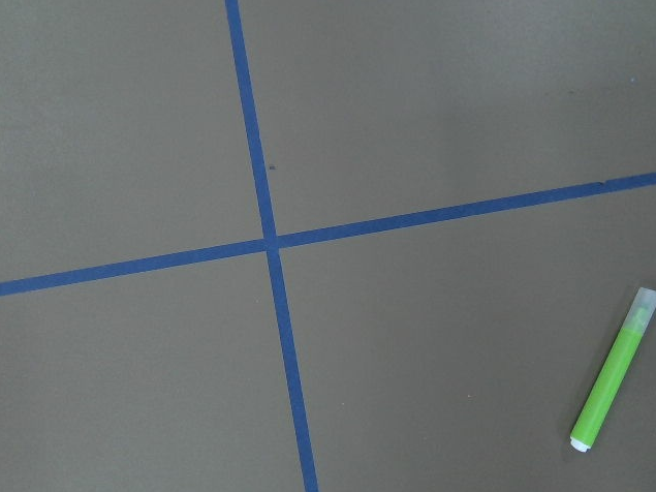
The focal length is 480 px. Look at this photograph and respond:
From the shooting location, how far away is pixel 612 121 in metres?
0.389

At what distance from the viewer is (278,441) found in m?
0.365

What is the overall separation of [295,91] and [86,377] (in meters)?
0.276

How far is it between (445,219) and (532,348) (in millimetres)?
121

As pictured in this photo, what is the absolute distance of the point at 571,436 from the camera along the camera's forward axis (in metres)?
0.361

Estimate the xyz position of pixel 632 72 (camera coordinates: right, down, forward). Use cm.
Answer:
(25.0, -14.2, 39.2)

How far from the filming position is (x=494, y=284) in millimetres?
377

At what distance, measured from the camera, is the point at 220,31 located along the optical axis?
38.8 centimetres

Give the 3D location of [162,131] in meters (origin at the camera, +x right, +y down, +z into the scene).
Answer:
(-0.131, -0.091, 0.381)

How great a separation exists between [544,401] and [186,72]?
383mm

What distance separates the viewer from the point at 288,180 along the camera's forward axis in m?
0.380

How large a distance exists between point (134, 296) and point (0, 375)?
0.118 meters

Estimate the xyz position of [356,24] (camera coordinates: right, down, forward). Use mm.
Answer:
(23, -180, 391)

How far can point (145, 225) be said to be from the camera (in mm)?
375

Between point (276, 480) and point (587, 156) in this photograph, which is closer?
point (276, 480)

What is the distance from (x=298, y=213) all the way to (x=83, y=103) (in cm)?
19.2

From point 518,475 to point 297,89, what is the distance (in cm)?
34.7

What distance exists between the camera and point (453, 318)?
37.4 cm

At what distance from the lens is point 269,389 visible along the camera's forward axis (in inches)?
14.47
